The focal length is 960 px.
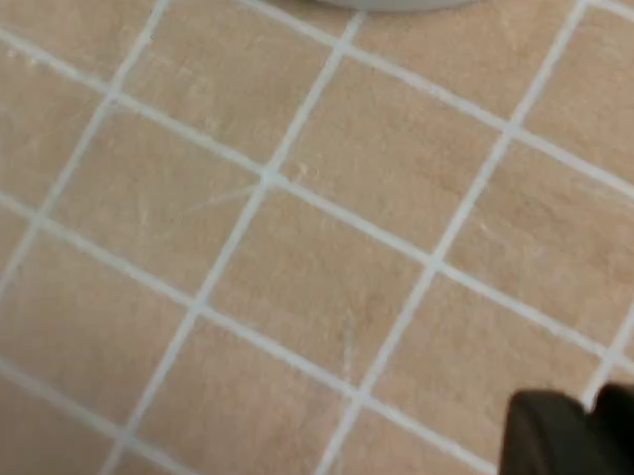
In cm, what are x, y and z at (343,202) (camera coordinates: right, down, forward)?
(0.7, -0.9, 24.9)

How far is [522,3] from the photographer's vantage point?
251mm

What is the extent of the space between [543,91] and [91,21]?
120 mm

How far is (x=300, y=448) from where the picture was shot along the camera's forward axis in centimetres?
24.6

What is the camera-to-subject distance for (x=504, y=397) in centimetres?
24.6

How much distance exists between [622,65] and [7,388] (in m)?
0.179

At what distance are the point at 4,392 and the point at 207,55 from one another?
0.104m

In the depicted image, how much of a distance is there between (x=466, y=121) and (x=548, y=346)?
0.060 metres

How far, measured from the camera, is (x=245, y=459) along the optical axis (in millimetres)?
246

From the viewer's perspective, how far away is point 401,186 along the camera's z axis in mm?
249

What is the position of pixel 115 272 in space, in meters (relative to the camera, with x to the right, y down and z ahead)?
(-0.053, 0.009, 0.248)

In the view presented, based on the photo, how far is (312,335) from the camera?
247 mm

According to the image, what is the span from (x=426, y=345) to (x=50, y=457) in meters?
0.101

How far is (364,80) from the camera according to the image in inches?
9.85

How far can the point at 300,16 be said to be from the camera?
251mm

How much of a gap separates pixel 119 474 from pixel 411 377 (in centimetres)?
7.9

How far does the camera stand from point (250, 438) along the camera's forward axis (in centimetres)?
24.6

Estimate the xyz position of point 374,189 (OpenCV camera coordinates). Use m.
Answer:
(0.015, -0.012, 0.249)
